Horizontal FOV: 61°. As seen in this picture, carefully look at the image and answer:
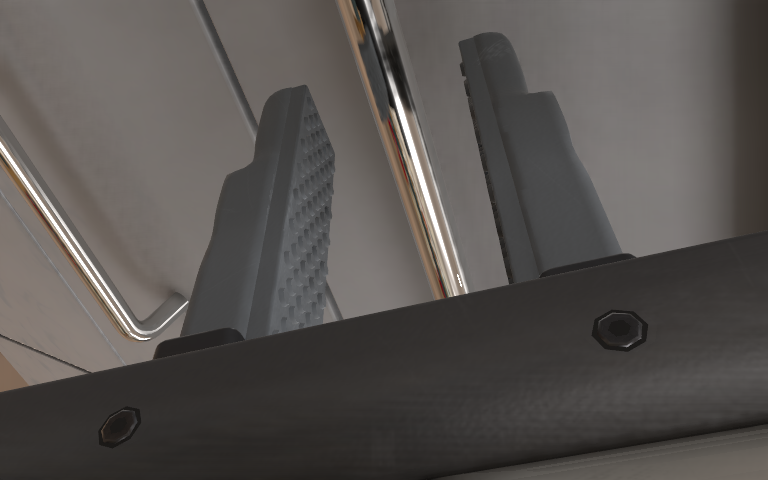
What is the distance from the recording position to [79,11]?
25.9cm

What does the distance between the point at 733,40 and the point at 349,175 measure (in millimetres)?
129

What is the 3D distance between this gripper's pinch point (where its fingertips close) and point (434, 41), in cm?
3.9

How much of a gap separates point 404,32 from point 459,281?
71 mm

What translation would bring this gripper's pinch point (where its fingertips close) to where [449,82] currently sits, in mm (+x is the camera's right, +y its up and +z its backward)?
(16, 13, -36)

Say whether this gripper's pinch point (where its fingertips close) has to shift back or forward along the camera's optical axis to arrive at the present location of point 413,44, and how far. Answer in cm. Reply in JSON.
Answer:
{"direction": "forward", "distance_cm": 3.4}

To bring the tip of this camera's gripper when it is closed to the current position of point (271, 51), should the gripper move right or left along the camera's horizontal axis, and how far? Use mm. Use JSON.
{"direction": "left", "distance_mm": 39}

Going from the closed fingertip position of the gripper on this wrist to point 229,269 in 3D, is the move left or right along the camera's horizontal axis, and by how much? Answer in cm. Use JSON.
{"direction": "left", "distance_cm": 2.6}

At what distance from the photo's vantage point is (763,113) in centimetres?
14.5

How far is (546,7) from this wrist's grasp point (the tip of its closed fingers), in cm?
4.4

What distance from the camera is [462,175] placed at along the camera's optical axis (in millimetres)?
204

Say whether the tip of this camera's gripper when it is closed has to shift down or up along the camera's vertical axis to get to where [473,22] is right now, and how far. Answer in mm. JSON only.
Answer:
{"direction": "up", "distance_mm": 24}

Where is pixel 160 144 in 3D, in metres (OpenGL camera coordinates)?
(-0.098, 0.042, -0.288)

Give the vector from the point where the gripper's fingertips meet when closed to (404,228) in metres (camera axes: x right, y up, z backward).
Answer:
(0.005, -0.028, -0.085)

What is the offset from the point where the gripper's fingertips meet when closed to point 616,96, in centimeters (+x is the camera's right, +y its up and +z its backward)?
(5.5, 0.3, -1.2)

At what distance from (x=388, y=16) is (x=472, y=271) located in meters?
0.111

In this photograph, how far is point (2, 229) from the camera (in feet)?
1.560

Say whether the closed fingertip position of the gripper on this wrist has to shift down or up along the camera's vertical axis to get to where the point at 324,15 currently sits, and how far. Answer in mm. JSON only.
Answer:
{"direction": "up", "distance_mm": 35}

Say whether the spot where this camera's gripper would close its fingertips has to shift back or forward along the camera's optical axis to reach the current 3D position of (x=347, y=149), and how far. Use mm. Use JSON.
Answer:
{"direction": "forward", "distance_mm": 76}

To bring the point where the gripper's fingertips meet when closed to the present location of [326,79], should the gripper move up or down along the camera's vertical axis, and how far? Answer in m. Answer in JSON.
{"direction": "up", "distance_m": 0.020}
